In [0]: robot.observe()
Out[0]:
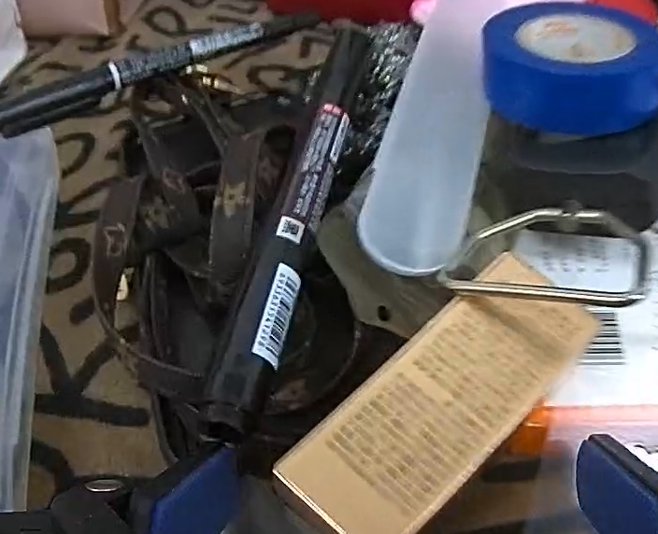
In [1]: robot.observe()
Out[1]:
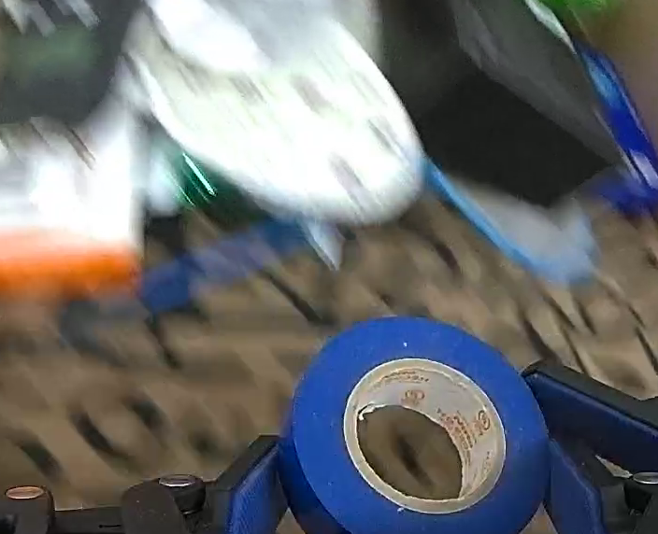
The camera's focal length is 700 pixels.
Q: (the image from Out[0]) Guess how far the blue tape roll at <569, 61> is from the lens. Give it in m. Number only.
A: 0.183
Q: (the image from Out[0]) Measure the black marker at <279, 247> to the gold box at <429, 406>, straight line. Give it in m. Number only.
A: 0.054
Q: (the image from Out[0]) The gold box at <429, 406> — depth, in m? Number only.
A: 0.149
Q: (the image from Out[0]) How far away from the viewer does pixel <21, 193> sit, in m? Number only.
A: 0.213
